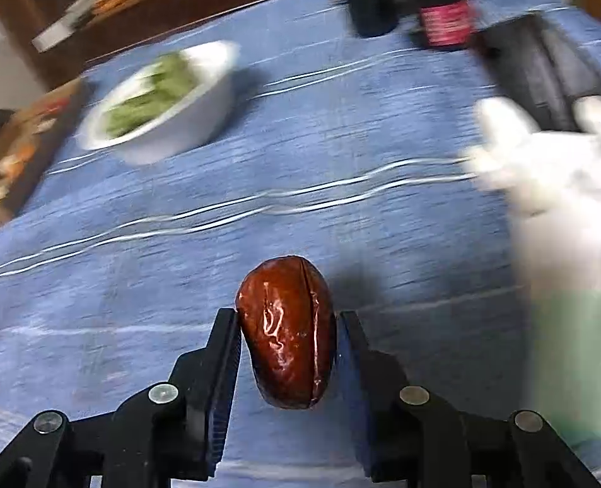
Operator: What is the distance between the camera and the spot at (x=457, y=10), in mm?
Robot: 246 mm
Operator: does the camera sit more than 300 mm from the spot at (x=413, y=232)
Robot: no
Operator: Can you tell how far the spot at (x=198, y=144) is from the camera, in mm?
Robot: 291 mm
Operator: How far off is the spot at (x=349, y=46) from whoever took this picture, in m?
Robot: 0.331 m
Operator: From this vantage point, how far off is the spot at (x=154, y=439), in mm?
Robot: 66 mm
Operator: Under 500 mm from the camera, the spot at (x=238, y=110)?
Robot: yes
